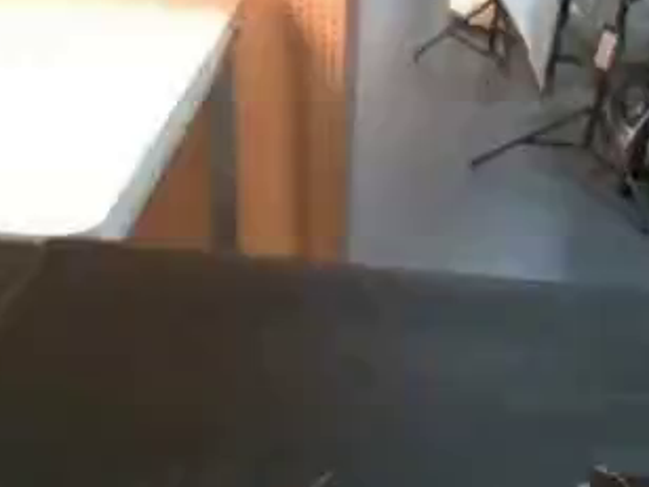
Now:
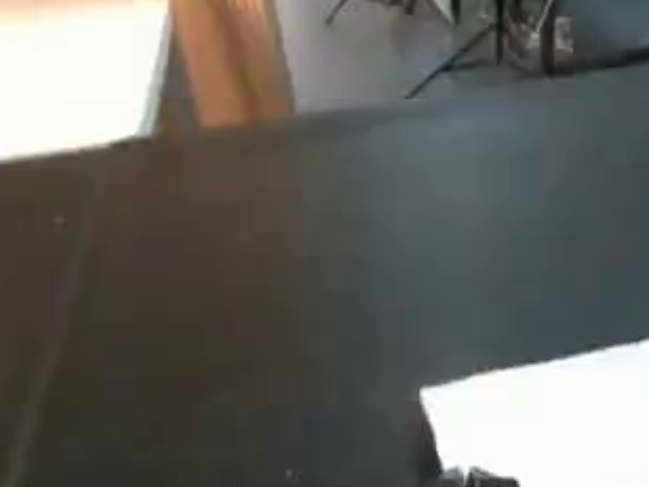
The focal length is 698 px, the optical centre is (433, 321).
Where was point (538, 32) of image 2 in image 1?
[635, 131]
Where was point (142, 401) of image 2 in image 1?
out of view
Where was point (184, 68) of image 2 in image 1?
[233, 89]
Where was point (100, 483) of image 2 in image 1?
out of view
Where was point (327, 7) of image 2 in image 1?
[422, 41]
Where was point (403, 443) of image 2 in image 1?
out of view
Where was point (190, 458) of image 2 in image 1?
out of view
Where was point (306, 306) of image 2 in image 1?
out of view
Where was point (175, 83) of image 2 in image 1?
[220, 110]
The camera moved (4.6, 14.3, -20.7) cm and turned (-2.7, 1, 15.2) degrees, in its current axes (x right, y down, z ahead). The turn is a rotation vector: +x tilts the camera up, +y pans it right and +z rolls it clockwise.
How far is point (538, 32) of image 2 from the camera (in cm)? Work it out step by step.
Same point in image 1: (635, 131)
Lens distortion: small
Corrected for the turn = (635, 131) rotated by (2.7, -1, -15.2) degrees = (563, 51)
Parallax in x = 563 - 538 = 25 px
Pixels from centre = 563 - 433 = 130 px
Depth = (focal length · move right - pixels from centre · move ahead) / parallax = (698 · 4.6 - 130 · (-20.7)) / 25 = (3210.8 - (-2691)) / 25 = 5901.8 / 25 = 236.1 cm
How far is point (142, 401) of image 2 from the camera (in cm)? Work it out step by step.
Same point in image 1: out of view, so can't triangulate
Depth ≈ 36.2 cm
